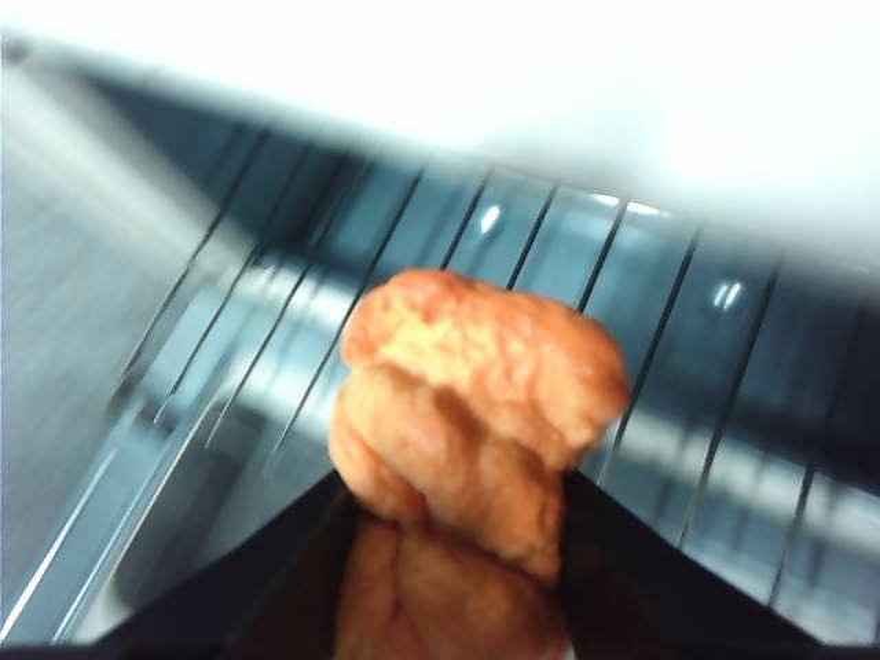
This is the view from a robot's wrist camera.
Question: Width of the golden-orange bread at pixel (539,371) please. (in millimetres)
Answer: ~25 mm

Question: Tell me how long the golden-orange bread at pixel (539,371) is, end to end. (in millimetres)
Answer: ~54 mm

